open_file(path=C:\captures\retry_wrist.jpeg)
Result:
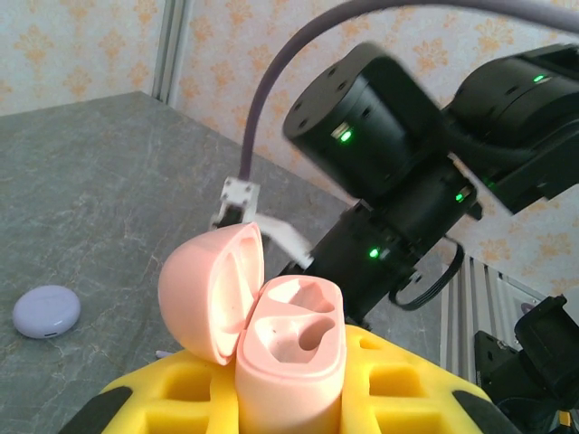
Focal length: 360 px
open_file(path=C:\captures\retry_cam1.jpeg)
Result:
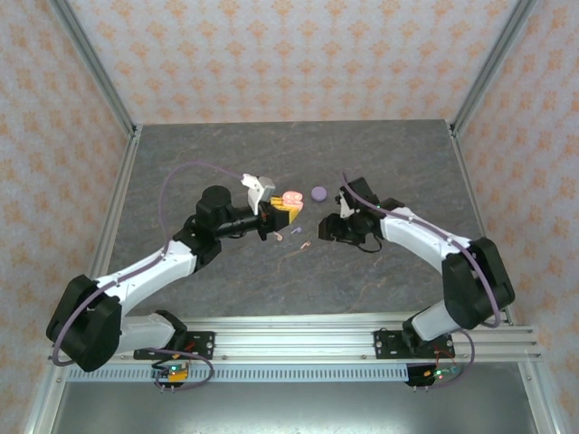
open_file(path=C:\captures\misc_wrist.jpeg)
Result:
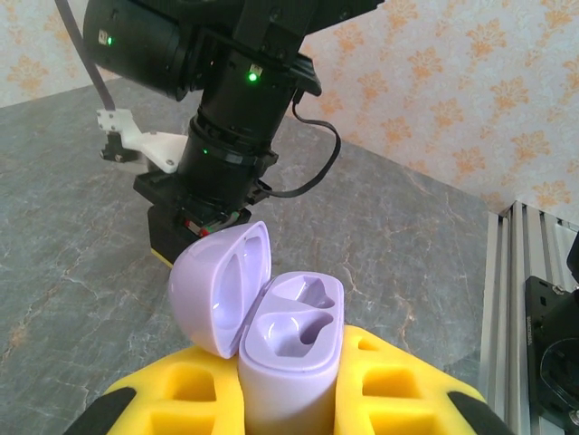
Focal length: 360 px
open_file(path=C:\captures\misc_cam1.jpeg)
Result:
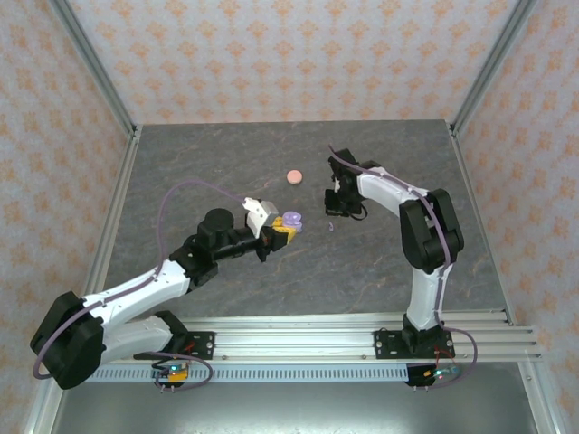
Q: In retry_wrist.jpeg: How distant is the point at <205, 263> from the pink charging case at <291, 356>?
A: 26 mm
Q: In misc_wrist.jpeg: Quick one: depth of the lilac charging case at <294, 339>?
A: 76 mm
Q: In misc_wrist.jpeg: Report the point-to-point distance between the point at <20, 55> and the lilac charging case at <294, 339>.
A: 641 mm
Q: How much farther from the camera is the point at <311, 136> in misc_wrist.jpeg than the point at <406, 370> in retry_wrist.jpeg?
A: 589 mm
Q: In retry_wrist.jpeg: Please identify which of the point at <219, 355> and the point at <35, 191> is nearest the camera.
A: the point at <219, 355>
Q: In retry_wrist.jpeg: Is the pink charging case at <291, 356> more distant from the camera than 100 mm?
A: no
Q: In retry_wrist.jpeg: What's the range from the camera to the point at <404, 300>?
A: 515 mm
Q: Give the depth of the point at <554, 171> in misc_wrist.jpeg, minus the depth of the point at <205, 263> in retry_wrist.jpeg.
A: 520 mm
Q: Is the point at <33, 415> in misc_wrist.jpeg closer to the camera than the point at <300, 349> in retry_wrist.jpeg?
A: no
